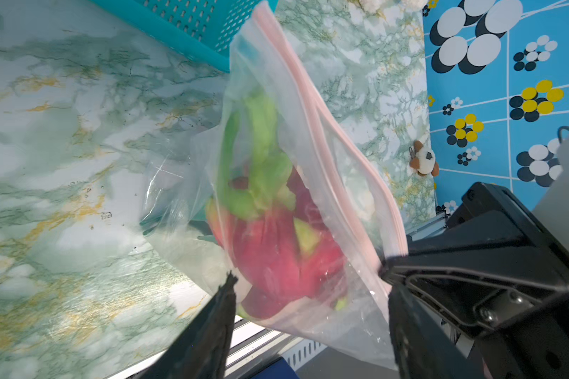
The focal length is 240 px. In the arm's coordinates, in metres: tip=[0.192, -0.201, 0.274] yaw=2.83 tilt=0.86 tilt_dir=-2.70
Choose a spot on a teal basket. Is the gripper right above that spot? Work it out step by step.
Teal basket: pixel (190, 3)
Spot straight below the gripper: (174, 218)
Gap right in the picture ≈ 0.007 m
Gap up in the picture ≈ 0.261 m
Picture right, in the arm's axes = (cos(yaw), sin(yaw)) = (cos(2.83), sin(2.83)) = (-0.952, 0.307)
Picture up, in the arm's axes = (-sin(yaw), cos(yaw)) = (-0.307, -0.952)
Move = gap right × picture right + gap up × picture up = 0.007 × (-0.952, 0.307) + 0.261 × (-0.307, -0.952) = (-0.087, -0.246) m
Target = tip + move = (0.192, -0.201) + (-0.087, -0.246) = (0.105, -0.447) m
Distance to move = √((-0.087)² + (-0.246)²) = 0.261 m
Lined up (within 0.02 m)? 0.261 ≥ 0.02, so no
